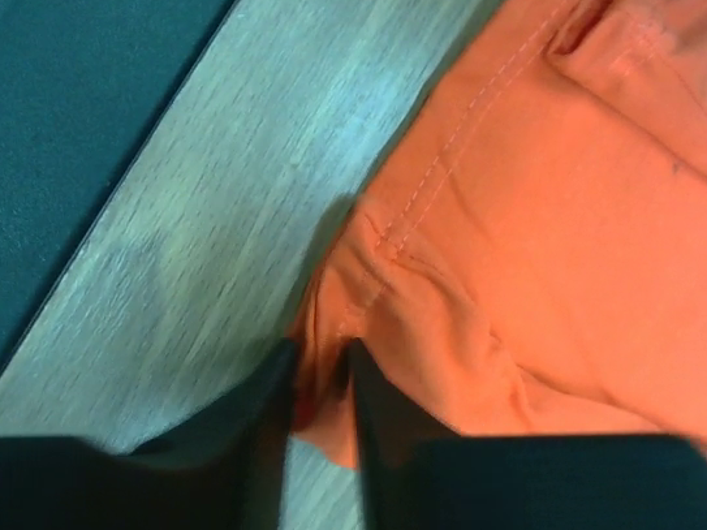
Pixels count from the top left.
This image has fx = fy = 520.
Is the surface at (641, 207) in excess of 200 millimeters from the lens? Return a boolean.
False
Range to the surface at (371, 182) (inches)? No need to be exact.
It's about 6 inches away.
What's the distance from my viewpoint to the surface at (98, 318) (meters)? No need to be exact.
Estimated at 0.14 meters.
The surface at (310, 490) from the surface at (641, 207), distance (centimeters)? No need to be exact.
It comes to 14 centimeters.
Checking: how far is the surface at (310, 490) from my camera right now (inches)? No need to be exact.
Somewhere near 7 inches.
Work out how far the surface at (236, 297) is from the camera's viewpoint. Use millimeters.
146 millimeters or so.
